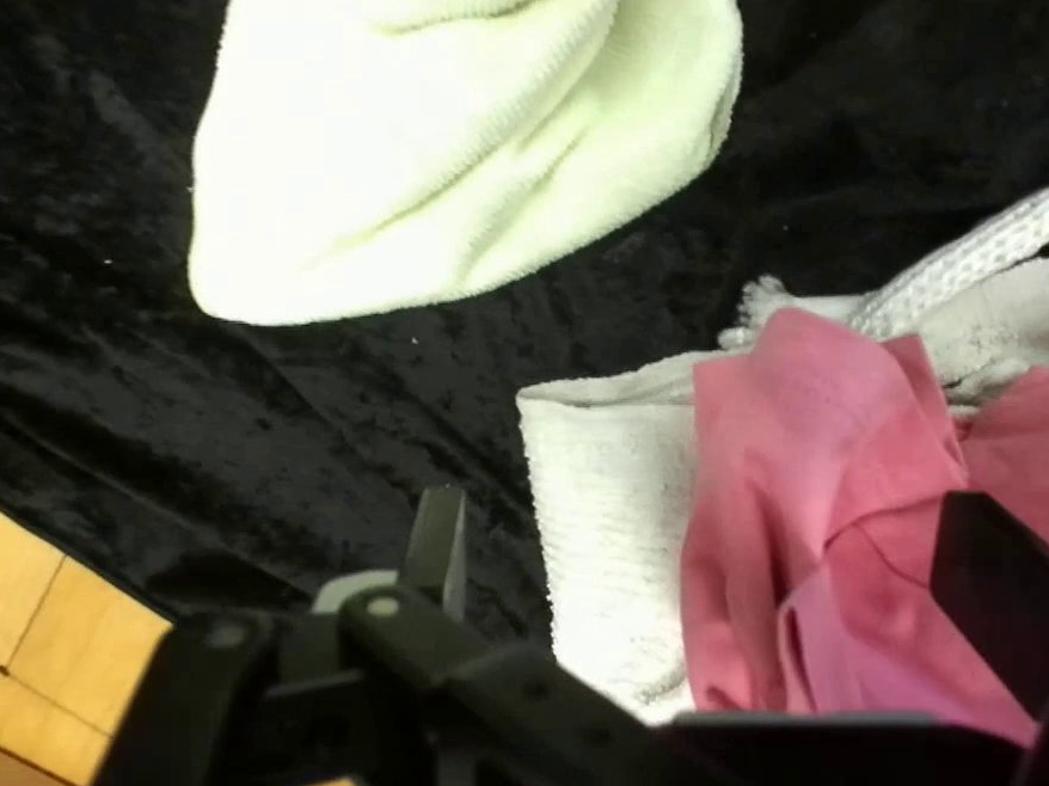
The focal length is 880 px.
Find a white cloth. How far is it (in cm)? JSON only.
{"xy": [462, 109], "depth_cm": 22.9}
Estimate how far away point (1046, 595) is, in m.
0.127
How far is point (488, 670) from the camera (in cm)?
9.4
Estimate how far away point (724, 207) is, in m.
0.261
